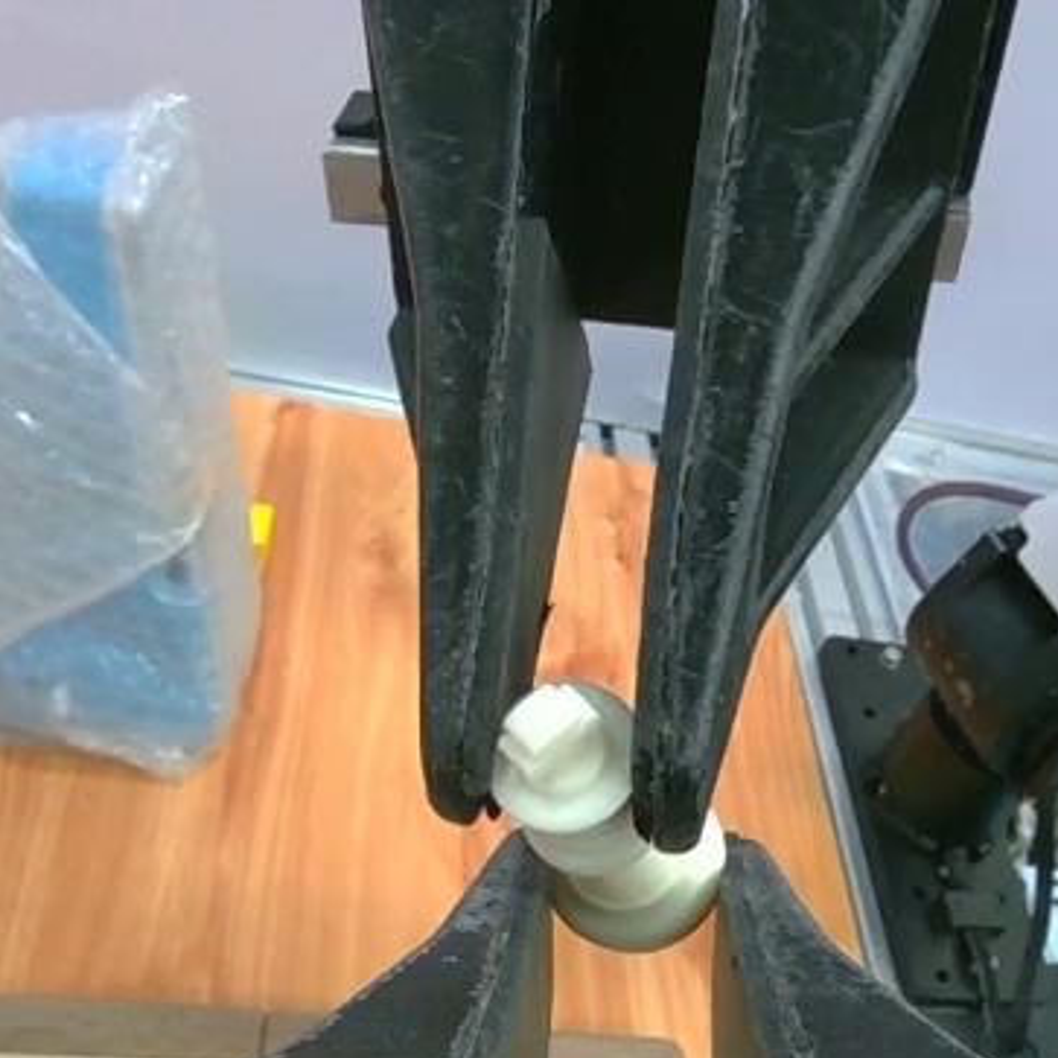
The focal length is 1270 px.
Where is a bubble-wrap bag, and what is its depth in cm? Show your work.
Pixel: (83, 613)
Edges: (62, 742), (161, 94)
Size in the image = √((161 − 62)² + (742 − 94)²) = 656 px
True size ≈ 22.3 cm
Distance = focal length × true size ÷ size in the image = 1270 × 22.3 ÷ 656 = 43.2 cm
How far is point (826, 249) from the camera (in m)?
0.098
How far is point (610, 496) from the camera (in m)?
0.664
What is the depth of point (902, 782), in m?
0.558
